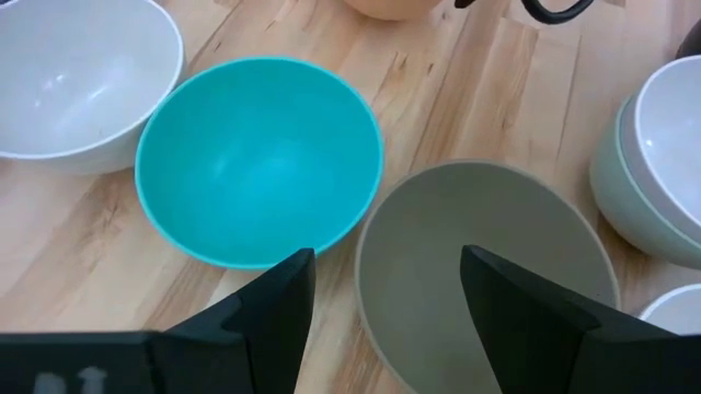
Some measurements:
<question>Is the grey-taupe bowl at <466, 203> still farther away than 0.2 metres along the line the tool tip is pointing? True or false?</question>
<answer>false</answer>
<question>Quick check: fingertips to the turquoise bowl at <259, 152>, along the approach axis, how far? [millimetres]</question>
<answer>181 millimetres</answer>
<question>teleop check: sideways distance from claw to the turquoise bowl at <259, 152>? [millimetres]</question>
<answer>86 millimetres left</answer>
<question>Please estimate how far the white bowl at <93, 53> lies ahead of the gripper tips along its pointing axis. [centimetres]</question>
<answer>21.3 centimetres</answer>
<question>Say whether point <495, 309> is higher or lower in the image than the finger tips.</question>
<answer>lower</answer>
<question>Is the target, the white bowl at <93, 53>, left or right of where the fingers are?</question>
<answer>left</answer>
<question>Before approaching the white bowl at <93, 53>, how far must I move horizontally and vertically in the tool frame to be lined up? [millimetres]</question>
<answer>224 millimetres left and 71 millimetres up</answer>
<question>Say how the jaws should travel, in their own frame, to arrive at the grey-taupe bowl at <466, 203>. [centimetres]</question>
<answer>6.8 centimetres right, 3.1 centimetres down and 13.6 centimetres forward</answer>
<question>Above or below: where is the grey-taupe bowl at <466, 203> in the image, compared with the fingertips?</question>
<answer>above</answer>
